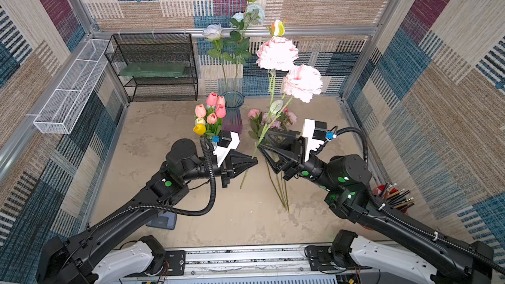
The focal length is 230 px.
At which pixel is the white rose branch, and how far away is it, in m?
(232, 44), 0.898 m
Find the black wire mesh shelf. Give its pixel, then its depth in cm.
(150, 66), 107.8 cm
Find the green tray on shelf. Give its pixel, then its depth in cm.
(141, 69), 99.4 cm
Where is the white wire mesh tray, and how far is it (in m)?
(65, 108), 0.731 m
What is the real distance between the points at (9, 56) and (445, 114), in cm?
124.8
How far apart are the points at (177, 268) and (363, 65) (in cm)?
115.6
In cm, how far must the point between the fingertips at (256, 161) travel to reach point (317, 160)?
15.5
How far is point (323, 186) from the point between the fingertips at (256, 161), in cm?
17.1
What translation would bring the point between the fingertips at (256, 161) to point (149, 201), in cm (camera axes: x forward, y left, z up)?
-10.8, 25.2, -6.9
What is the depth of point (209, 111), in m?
0.765
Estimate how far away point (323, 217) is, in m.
0.847
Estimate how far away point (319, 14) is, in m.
0.930
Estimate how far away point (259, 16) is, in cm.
83.9
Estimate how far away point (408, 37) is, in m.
0.829
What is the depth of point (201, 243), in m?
0.792
